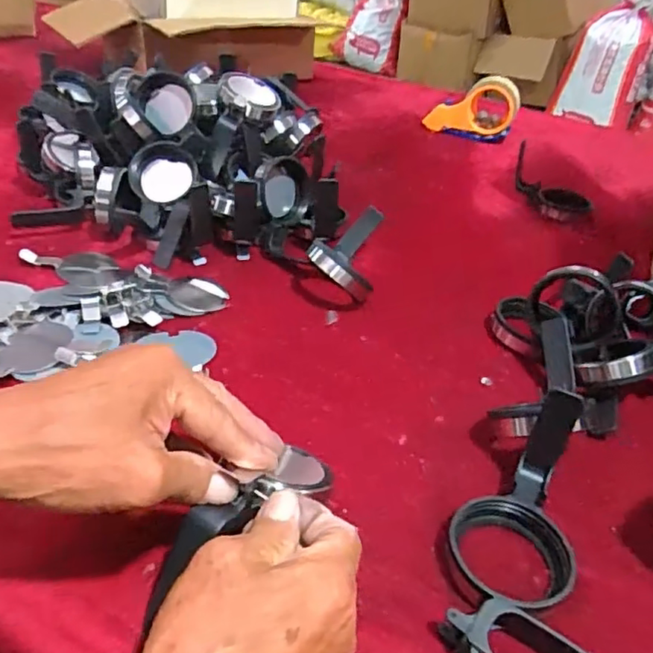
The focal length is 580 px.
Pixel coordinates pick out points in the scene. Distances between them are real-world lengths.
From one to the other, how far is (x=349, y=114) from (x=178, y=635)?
1097 millimetres

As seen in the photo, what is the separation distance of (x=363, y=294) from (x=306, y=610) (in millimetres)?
362

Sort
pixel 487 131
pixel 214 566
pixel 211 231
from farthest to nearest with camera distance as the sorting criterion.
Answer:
pixel 487 131, pixel 211 231, pixel 214 566

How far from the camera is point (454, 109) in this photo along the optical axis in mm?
1042

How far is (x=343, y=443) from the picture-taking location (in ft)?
1.409

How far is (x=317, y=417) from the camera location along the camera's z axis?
45.1cm

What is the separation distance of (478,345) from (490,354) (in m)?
0.018

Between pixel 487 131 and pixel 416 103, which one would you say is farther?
pixel 416 103

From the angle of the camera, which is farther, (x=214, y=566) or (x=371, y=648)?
(x=371, y=648)

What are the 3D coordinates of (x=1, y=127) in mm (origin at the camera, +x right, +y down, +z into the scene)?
(-500, -307, 890)

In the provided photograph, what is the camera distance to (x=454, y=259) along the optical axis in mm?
686

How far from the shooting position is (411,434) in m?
0.440

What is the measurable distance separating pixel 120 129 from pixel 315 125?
235mm

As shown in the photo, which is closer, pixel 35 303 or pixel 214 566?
pixel 214 566

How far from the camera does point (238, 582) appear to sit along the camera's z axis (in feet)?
0.791

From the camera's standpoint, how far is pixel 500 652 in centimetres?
31.0

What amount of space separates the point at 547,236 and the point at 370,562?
54.0 cm

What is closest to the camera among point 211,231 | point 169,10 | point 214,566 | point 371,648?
point 214,566

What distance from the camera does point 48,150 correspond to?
75.0 centimetres

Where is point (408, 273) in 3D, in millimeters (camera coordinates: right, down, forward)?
(93, -59, 652)

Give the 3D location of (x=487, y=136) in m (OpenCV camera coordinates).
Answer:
(0.290, -0.341, 1.039)

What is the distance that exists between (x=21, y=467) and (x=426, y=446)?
27.8 cm

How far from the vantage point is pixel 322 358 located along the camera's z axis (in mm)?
505
